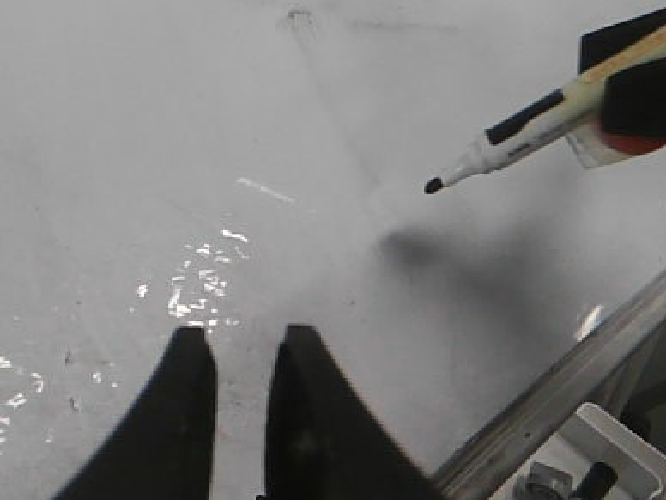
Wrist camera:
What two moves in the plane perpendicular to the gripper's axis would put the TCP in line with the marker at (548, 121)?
Right by 108 mm; down by 24 mm
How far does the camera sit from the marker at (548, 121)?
297 mm
